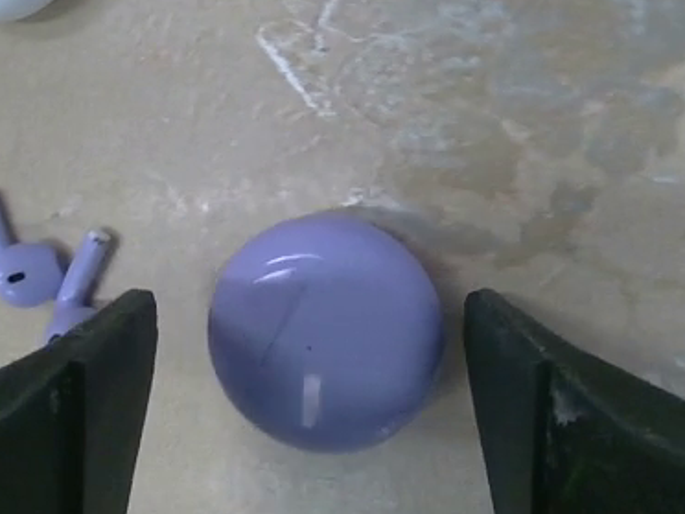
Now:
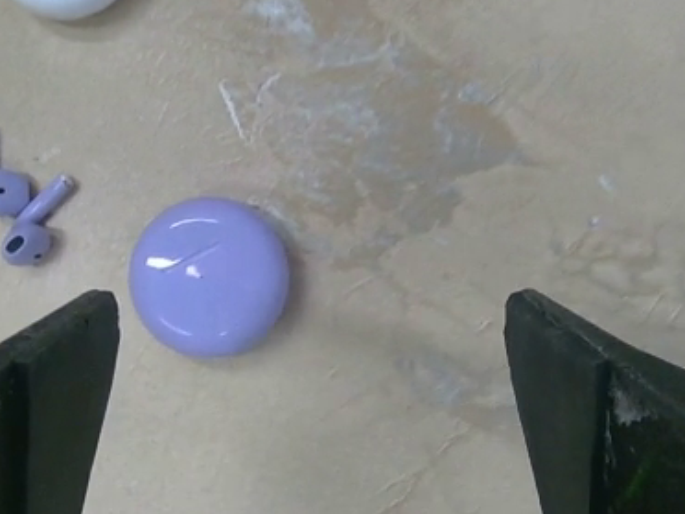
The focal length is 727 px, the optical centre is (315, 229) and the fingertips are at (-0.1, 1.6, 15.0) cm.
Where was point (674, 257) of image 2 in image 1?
out of view
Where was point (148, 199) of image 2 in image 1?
[210, 231]
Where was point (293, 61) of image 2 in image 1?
out of view
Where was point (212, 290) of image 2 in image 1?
[333, 346]
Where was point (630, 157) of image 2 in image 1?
out of view
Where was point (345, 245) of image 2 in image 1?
[510, 226]
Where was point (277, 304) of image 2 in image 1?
[429, 345]
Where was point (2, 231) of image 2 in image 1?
[46, 322]
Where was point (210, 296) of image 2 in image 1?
[333, 356]
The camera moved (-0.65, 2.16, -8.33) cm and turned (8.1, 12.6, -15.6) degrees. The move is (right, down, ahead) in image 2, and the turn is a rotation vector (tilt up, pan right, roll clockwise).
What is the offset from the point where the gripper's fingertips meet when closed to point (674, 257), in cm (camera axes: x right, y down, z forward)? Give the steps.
In image 1: out of view, so can't triangulate
Estimated depth: about 22.9 cm
Right of the camera = (x - centre x) * depth / focal length = (674 - 315) * 22.9 / 727 = 11.3 cm
Down from the camera = (y - centre y) * depth / focal length = (257 - 229) * 22.9 / 727 = 0.9 cm
From the fingertips = (right, down, depth) - fingertips = (11.3, 0.9, 22.9) - (-0.1, 1.6, 15.0) = (11.4, -0.7, 7.9) cm
Is that point where the fingertips would close? no
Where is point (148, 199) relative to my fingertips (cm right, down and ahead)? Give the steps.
In image 1: (210, 231)
Lens distortion: small
Without the rotation = (210, 231) rotated by (-8.1, -12.6, 15.6) degrees = (28, 284)
Parallax in x = 28 - 148 = -120 px
Pixels from centre = 28 - 315 = -287 px
Depth = (focal length * move right - pixels from centre * move ahead) / parallax = (727 * (-0.65) - (-287) * (-8.33)) / (-120) = (-472.55 - 2390.71) / (-120) = -2863.26 / (-120) = 23.9 cm
Right of the camera = (x - centre x) * depth / focal length = (148 - 315) * 23.9 / 727 = -5.5 cm
Down from the camera = (y - centre y) * depth / focal length = (199 - 229) * 23.9 / 727 = -1.0 cm
From the fingertips = (right, down, depth) - fingertips = (-5.5, -1.0, 23.9) - (-0.1, 1.6, 15.0) = (-5.4, -2.6, 8.9) cm
Is that point where the fingertips would close? no
